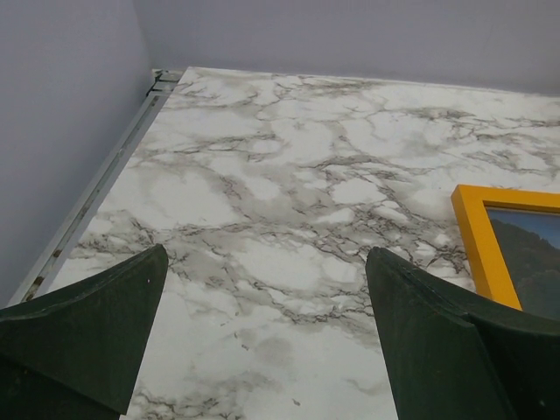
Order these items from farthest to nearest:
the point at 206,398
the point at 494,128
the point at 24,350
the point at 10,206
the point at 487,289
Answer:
the point at 494,128 → the point at 10,206 → the point at 487,289 → the point at 206,398 → the point at 24,350

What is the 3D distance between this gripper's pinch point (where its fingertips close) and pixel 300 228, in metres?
0.190

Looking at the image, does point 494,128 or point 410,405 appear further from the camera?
point 494,128

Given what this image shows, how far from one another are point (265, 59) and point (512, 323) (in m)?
0.552

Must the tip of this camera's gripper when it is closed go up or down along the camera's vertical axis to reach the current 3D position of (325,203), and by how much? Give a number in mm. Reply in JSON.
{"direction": "up", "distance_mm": 30}

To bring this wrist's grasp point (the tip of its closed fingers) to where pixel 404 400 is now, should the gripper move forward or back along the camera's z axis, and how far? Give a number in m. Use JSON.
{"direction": "back", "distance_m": 0.044}

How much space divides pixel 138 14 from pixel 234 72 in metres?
0.162

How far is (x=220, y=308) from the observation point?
281mm

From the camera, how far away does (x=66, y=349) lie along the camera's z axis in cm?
7.9

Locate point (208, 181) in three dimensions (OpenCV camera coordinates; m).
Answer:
(-0.081, -0.036, 0.378)

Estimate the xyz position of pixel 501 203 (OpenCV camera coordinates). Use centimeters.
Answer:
(22.3, -1.1, 34.5)

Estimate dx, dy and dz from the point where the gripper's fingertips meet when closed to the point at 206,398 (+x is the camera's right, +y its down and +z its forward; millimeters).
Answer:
(-47, 110, 88)

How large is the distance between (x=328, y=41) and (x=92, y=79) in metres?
0.332

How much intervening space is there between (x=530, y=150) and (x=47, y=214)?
57.1 cm

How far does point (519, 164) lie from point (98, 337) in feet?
1.548

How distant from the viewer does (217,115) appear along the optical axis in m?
0.462

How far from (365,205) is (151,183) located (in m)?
0.232

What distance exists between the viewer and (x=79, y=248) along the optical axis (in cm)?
31.7

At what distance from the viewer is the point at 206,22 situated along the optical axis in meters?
0.511

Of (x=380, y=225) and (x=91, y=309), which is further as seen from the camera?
(x=380, y=225)

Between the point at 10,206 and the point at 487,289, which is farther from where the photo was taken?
the point at 10,206

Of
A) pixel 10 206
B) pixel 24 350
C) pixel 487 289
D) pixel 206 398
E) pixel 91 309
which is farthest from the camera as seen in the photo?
pixel 10 206

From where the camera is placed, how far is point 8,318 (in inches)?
2.92

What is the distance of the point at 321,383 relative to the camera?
0.245m

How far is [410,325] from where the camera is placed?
100mm

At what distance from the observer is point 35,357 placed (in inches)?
2.72

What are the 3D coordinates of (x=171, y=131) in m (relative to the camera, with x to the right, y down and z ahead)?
(-0.142, -0.105, 0.437)
